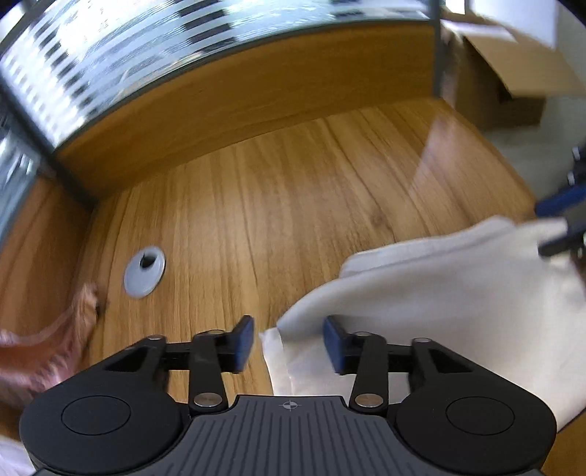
How long would a straight line from the spot at pixel [367, 126] to the spot at pixel [126, 272] be?
[a] 1730 millimeters [b] 1024 millimeters [c] 358 millimeters [d] 606 millimeters
=> c
Less than 640 millimeters between the lens and the spot at pixel [338, 41]?
[a] No [b] Yes
=> b
Tell me how far it is between the spot at pixel [435, 141] and the spot at pixel [159, 293].
[a] 123 millimeters [b] 369 millimeters [c] 638 millimeters [d] 213 millimeters
=> b
Find which of the spot at pixel [367, 126] and the spot at pixel [159, 293] lies farther from the camera.
[a] the spot at pixel [159, 293] [b] the spot at pixel [367, 126]
=> b
the spot at pixel [211, 169] further than 500 millimeters from cam
[a] No [b] Yes
=> a
Depth estimate for the spot at pixel [126, 272], please.
[a] 31 millimeters [b] 137 millimeters [c] 289 millimeters [d] 65 millimeters
=> c
From where this photo was taken, how far away is the spot at pixel [435, 141]?
[a] 477 millimeters [b] 286 millimeters
=> b
